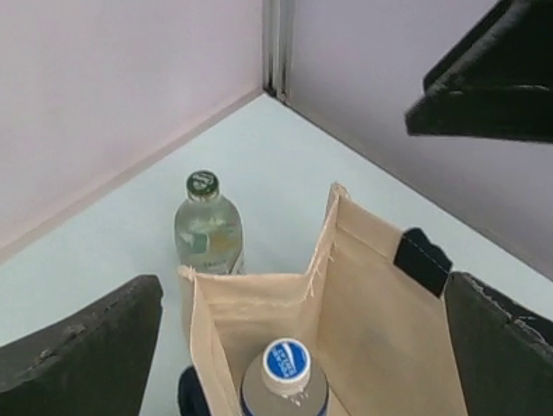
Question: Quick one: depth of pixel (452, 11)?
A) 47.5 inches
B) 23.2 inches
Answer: B

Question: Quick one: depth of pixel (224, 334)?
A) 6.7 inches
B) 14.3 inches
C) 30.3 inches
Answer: B

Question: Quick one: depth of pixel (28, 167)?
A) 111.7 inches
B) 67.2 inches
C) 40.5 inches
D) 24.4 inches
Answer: D

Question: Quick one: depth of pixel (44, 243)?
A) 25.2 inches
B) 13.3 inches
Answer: A

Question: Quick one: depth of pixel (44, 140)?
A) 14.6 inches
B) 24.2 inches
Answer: B

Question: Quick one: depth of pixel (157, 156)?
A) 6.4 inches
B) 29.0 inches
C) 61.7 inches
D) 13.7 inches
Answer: B

